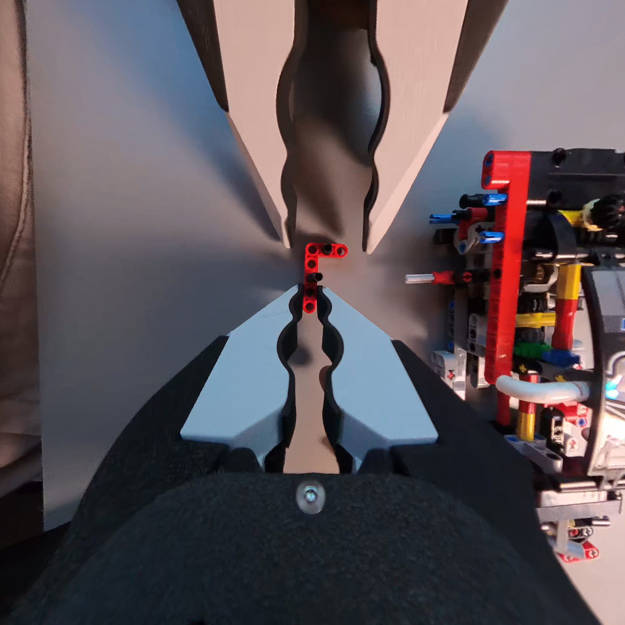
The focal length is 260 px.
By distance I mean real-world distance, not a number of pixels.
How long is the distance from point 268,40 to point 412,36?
44mm

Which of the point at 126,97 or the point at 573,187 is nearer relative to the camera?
the point at 573,187

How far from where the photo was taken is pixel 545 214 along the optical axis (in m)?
0.11

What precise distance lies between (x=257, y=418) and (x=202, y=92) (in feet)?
0.55

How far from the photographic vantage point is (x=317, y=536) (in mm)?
44

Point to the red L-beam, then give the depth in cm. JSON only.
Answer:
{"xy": [311, 267], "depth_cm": 15.0}

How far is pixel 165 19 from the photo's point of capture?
0.13 meters

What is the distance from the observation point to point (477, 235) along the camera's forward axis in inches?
5.30

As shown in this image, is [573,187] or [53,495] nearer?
[573,187]

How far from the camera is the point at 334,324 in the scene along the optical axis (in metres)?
0.10

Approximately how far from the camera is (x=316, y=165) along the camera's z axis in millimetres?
148

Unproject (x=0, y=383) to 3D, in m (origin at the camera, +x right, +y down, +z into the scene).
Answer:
(-0.176, 0.040, 0.147)

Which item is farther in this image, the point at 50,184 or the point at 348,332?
the point at 50,184

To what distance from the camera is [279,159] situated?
0.347ft

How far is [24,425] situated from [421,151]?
0.867ft

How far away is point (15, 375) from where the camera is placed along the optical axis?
0.15m

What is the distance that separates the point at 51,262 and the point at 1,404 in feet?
0.29

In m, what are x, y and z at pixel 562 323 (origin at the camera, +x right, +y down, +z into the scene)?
(0.119, 0.005, 0.125)
